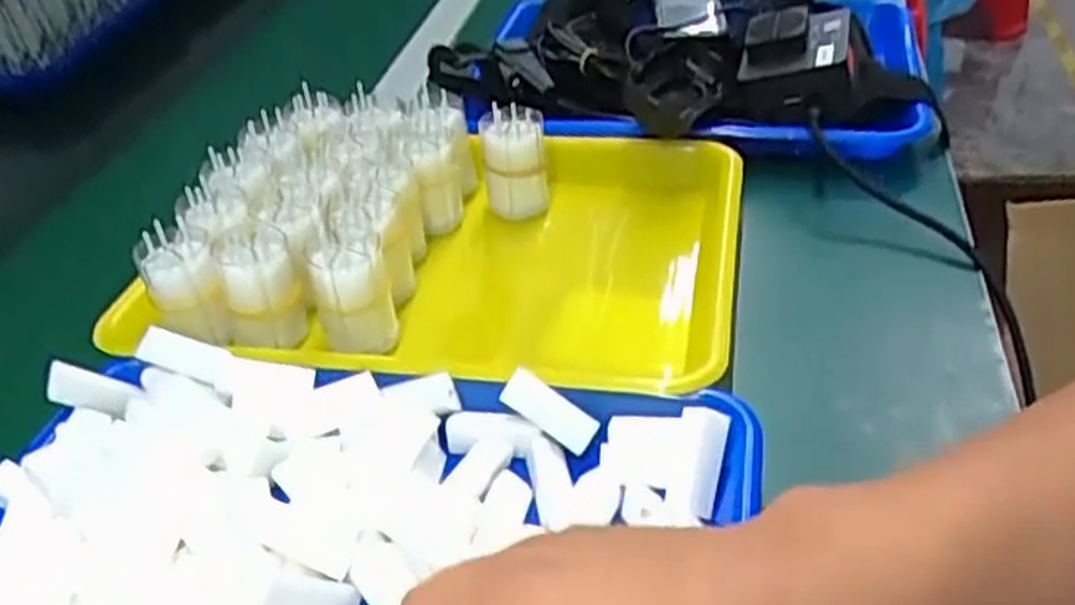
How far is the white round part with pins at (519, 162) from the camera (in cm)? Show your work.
Endpoints: (510, 104), (525, 220)
True size ≈ 7.3 cm
Size in pixels = √((525 − 510)² + (220 − 104)²) = 117 px
Focal length ≈ 970 px
Distance = focal length × true size ÷ size in pixels = 970 × 7.3 ÷ 117 = 60.5 cm
